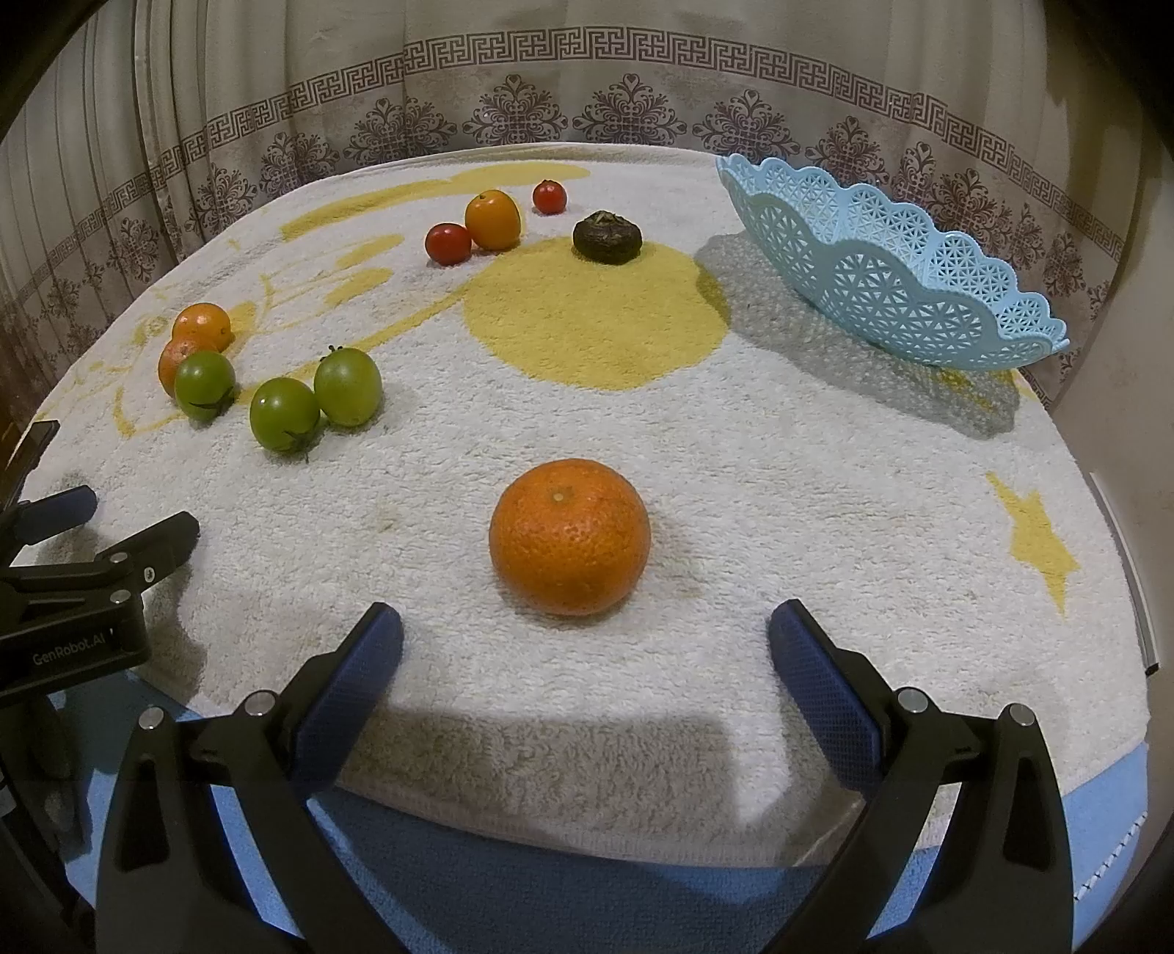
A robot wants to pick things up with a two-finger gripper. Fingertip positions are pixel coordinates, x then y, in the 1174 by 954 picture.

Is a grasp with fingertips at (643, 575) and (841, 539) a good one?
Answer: No

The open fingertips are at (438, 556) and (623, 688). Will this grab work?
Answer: No

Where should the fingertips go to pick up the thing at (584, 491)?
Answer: [[458, 564], [686, 546]]

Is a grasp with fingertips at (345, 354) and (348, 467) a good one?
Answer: Yes

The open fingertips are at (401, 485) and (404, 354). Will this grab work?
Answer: No

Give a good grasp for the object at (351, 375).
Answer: [[230, 464], [420, 365]]

